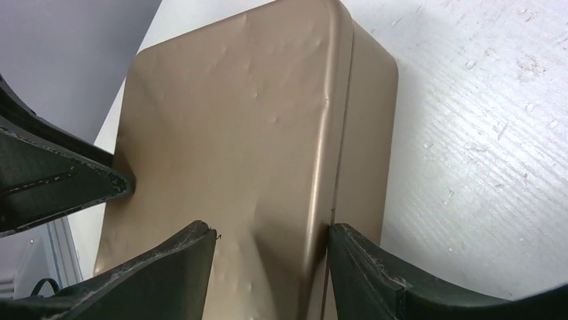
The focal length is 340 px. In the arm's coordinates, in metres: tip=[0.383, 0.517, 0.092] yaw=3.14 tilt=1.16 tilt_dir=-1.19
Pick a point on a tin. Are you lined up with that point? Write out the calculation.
Tin: at (243, 141)
Where the gripper would land, going straight down: (272, 230)
Error right in the picture: about -0.017 m
Error up in the picture: about 0.044 m
Picture right, in the arm's axes = (cos(yaw), sin(yaw)) = (cos(3.14), sin(3.14)) = (-1.000, 0.002)
Picture up, in the arm's axes = (-sin(yaw), cos(yaw)) = (-0.002, -1.000)
Move = error right * picture right + error up * picture up = -0.017 * (-1.000, 0.002) + 0.044 * (-0.002, -1.000) = (0.017, -0.044) m
Goal = tip + move = (0.383, 0.517) + (0.017, -0.044) = (0.400, 0.473) m
Distance to move = sqrt(0.017^2 + (-0.044)^2) = 0.047 m
Lined up (within 0.02 m)? 0.047 >= 0.02, so no
